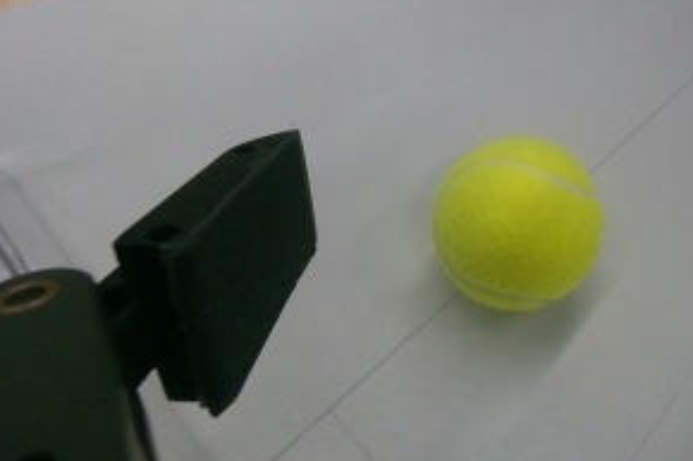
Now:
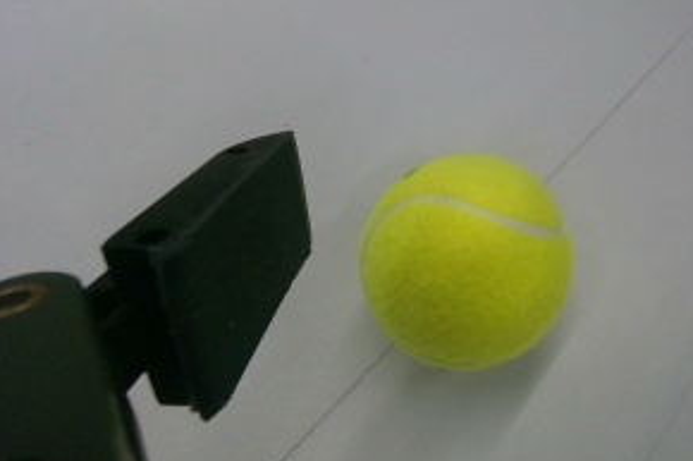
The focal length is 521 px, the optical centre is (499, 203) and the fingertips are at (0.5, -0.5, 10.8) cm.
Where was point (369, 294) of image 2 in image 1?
[440, 241]
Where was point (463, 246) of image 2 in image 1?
[519, 191]
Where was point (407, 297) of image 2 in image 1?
[474, 232]
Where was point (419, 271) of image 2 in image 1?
[484, 211]
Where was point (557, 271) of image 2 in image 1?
[591, 222]
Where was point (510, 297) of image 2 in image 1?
[554, 234]
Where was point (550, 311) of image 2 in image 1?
[586, 256]
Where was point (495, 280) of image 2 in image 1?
[543, 219]
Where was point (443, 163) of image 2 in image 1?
[503, 140]
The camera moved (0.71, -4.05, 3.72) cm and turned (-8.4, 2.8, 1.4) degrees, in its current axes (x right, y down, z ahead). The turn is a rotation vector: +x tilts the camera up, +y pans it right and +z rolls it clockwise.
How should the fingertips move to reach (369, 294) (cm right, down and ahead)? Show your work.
Match in image 1: (440, 241)
Lens distortion: small
Without the rotation = (440, 241) rotated by (8.4, -2.8, -1.4) degrees = (414, 166)
Parallax in y = 166 - 294 = -128 px
Pixels from centre = 166 - 203 = -37 px
Depth = (focal length * move down - pixels from centre * move ahead) / parallax = (521 * (-4.05) - (-37) * 3.72) / (-128) = (-2110.05 - (-137.64)) / (-128) = -1972.41 / (-128) = 15.4 cm
Right of the camera = (x - centre x) * depth / focal length = (369 - 499) * 15.4 / 521 = -3.8 cm
Down from the camera = (y - centre y) * depth / focal length = (294 - 203) * 15.4 / 521 = 2.7 cm
Offset = (right, down, depth) - fingertips = (-3.8, 2.7, 15.4) - (0.5, -0.5, 10.8) = (-4.3, 3.2, 4.6) cm
Is that point where the fingertips would close? no
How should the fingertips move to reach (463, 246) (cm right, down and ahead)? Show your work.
Match in image 1: (519, 191)
Lens distortion: small
Without the rotation = (519, 191) rotated by (8.4, -2.8, -1.4) degrees = (492, 114)
Parallax in y = 114 - 246 = -132 px
Pixels from centre = 114 - 203 = -89 px
Depth = (focal length * move down - pixels from centre * move ahead) / parallax = (521 * (-4.05) - (-89) * 3.72) / (-132) = (-2110.05 - (-331.08)) / (-132) = -1778.97 / (-132) = 13.5 cm
Right of the camera = (x - centre x) * depth / focal length = (463 - 499) * 13.5 / 521 = -0.9 cm
Down from the camera = (y - centre y) * depth / focal length = (246 - 203) * 13.5 / 521 = 1.1 cm
Offset = (right, down, depth) - fingertips = (-0.9, 1.1, 13.5) - (0.5, -0.5, 10.8) = (-1.4, 1.6, 2.7) cm
Is that point where the fingertips would close? no
